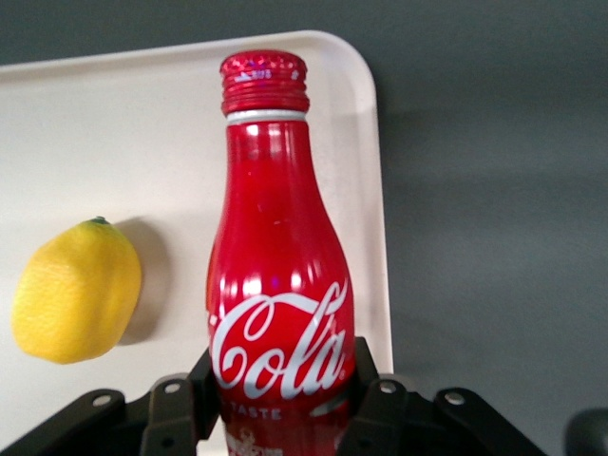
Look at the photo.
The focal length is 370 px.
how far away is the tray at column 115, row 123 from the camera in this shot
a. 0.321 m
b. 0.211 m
b.
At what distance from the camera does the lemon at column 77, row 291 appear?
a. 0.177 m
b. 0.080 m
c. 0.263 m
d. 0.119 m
a.
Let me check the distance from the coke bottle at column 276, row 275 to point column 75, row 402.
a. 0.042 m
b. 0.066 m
b.
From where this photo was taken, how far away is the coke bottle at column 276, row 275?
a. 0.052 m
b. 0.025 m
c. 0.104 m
c.
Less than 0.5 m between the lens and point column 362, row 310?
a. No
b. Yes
b.
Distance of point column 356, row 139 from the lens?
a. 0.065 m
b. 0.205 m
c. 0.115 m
b.
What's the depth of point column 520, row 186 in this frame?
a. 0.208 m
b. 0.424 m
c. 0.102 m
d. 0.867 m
a.
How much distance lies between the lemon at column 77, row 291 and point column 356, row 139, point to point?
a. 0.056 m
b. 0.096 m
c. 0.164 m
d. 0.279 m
c.
